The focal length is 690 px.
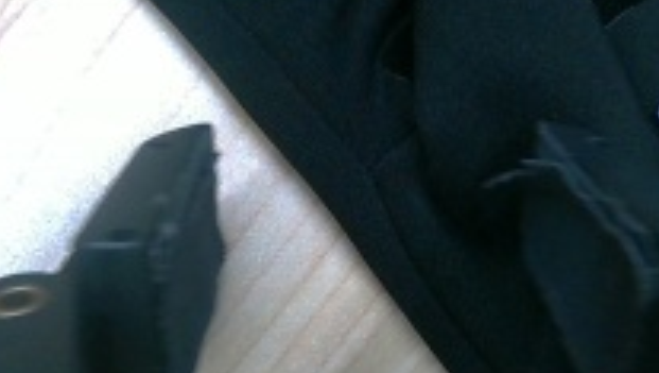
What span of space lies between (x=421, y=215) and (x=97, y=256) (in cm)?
4.9

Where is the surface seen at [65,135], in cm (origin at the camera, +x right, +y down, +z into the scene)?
(-4.3, -0.8, 11.3)

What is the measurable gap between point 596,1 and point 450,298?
67mm

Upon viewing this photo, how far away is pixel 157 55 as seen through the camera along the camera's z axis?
0.120m

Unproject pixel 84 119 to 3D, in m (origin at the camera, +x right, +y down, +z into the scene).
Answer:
(-0.041, -0.011, 0.114)

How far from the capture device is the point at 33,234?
0.350 feet

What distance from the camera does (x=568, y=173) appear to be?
0.088m

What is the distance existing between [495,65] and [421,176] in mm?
26

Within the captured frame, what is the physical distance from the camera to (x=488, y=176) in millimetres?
104

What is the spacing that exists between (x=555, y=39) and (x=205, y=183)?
69mm

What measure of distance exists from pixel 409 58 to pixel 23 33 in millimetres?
66

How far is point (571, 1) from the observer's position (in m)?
0.126

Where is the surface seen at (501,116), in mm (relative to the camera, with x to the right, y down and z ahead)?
(27, -11, 111)

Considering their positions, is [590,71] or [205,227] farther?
[590,71]

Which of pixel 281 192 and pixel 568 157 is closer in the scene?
pixel 568 157

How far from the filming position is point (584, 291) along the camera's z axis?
3.23 inches

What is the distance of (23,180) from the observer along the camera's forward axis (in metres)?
0.109

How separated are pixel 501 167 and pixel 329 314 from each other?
3.5 centimetres

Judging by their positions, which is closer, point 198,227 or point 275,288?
point 198,227

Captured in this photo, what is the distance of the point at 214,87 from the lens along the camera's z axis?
116mm

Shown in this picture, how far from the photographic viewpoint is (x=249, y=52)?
11.0cm
